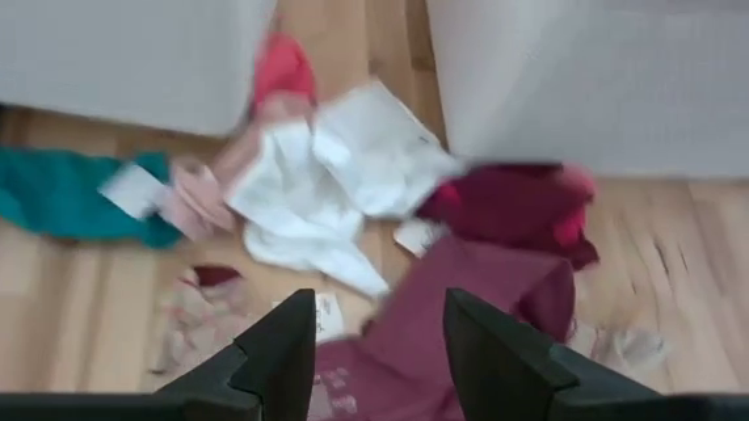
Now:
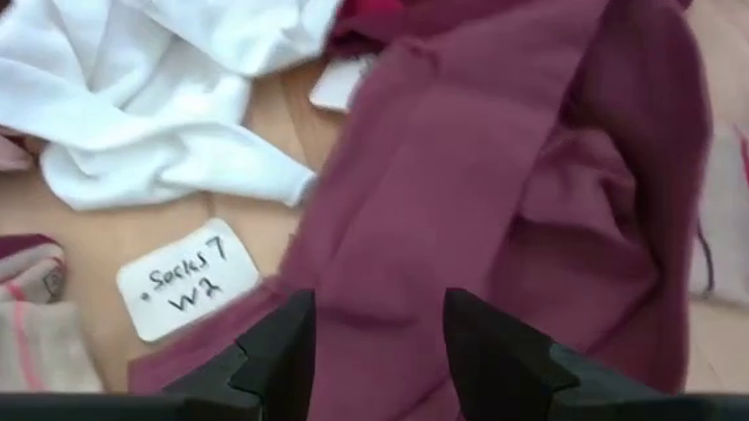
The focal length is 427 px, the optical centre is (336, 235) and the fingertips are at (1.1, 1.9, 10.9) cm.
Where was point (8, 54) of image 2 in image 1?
[257, 180]
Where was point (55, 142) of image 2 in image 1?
[258, 225]
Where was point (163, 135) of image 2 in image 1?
[316, 240]
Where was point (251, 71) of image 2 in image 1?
[370, 214]
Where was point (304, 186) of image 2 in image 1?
[381, 292]
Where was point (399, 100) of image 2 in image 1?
[443, 269]
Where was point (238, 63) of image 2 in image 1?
[364, 207]
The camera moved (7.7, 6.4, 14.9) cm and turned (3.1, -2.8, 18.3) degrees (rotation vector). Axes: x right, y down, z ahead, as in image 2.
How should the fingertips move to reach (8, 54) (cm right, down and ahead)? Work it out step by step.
In image 1: (257, 180)
Lens distortion: small
With the camera's turn undone = (257, 180) rotated by (-3.1, 2.8, -18.3) degrees = (269, 227)
Parallax in x = 269 - 8 = 261 px
Pixels from centre = 269 - 336 = -67 px
Depth = (focal length × move right - pixels from centre × move ahead) / parallax = (427 × 7.7 - (-67) × 14.9) / 261 = (3287.9 - (-998.3)) / 261 = 4286.2 / 261 = 16.4 cm
Right of the camera ≈ -12.8 cm
Down from the camera ≈ -7.1 cm
Offset = (right, down, depth) - fingertips = (-12.8, -7.1, 16.4) - (1.1, 1.9, 10.9) = (-13.9, -9.0, 5.5) cm
Is that point where the fingertips would close? no
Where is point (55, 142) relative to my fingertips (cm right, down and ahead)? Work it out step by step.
In image 1: (258, 225)
Lens distortion: small
With the camera's turn undone = (258, 225) rotated by (-3.1, 2.8, -18.3) degrees = (283, 269)
Parallax in x = 283 - 55 = 228 px
Pixels from centre = 283 - 336 = -53 px
Depth = (focal length × move right - pixels from centre × move ahead) / parallax = (427 × 7.7 - (-53) × 14.9) / 228 = (3287.9 - (-789.7)) / 228 = 4077.6 / 228 = 17.9 cm
Right of the camera ≈ -11.9 cm
Down from the camera ≈ -4.0 cm
Offset = (right, down, depth) - fingertips = (-11.9, -4.0, 17.9) - (1.1, 1.9, 10.9) = (-13.0, -5.9, 7.0) cm
Is that point where the fingertips would close? no
